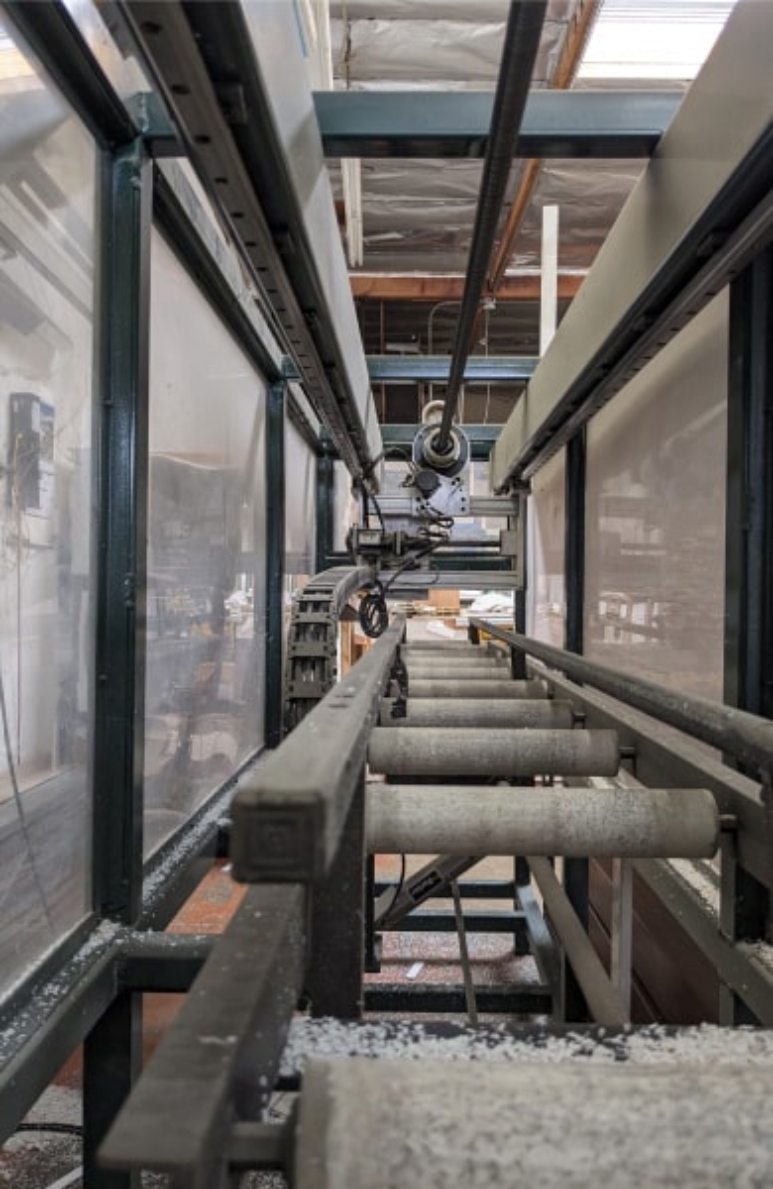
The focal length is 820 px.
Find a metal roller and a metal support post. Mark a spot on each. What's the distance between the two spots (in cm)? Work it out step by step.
Metal roller: at (540, 821), depth ≈ 99.3 cm
Metal support post: at (123, 540), depth ≈ 130.1 cm
Gap in the image plane ≈ 70.4 cm
Depth gap = 130.1 − 99.3 = 30.8 cm
Straight-line distance = √(gap in the image plane² + depth gap²) = √(70.4² + 30.8²) = 76.8 cm
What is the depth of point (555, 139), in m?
1.37
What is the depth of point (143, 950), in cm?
125.9
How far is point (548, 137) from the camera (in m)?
1.37
